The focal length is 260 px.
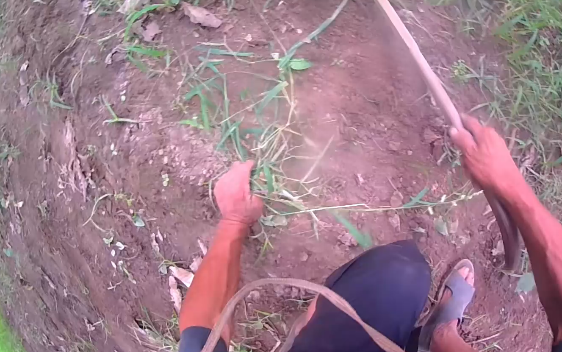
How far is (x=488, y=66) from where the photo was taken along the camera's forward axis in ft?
1.469

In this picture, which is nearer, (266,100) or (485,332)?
(266,100)

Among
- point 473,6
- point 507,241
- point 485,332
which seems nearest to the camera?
point 507,241

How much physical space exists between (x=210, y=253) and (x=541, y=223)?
1.584 feet

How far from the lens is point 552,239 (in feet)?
0.554

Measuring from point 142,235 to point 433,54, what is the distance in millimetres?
840

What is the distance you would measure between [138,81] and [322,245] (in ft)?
1.797

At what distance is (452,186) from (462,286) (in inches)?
9.98

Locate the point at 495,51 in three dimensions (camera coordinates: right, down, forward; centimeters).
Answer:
(53.5, -32.9, 44.0)

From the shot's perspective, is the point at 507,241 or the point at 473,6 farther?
the point at 473,6

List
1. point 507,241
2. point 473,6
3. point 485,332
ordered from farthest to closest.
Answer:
1. point 485,332
2. point 473,6
3. point 507,241

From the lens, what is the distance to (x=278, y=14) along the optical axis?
18.92 inches

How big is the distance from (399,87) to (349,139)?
0.517 feet

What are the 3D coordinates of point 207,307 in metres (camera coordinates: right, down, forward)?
(-0.111, 0.185, 0.331)

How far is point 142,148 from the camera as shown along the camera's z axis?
1.641ft

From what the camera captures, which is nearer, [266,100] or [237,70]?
[266,100]

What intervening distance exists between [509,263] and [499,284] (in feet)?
1.669

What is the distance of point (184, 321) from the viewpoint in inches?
11.89

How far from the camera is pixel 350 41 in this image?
0.467m

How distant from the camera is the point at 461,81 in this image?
45.8cm

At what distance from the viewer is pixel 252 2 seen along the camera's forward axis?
477 millimetres

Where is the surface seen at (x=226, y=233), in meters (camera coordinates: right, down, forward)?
(-0.100, 0.103, 0.459)

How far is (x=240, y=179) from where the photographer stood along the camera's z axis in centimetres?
46.1
